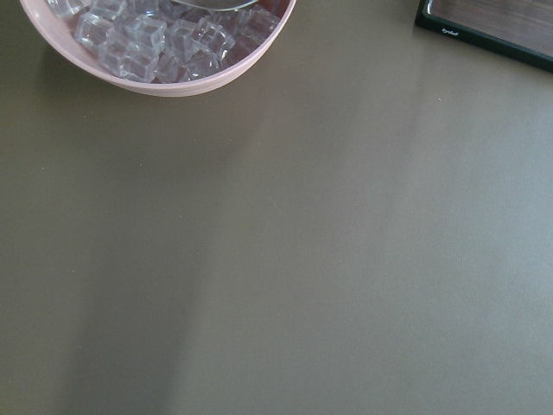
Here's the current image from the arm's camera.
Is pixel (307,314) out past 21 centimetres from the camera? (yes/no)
yes
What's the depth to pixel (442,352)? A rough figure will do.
37 centimetres
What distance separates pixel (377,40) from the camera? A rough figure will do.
38 centimetres
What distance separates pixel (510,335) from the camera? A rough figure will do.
37 centimetres
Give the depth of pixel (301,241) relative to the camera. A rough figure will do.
36 centimetres
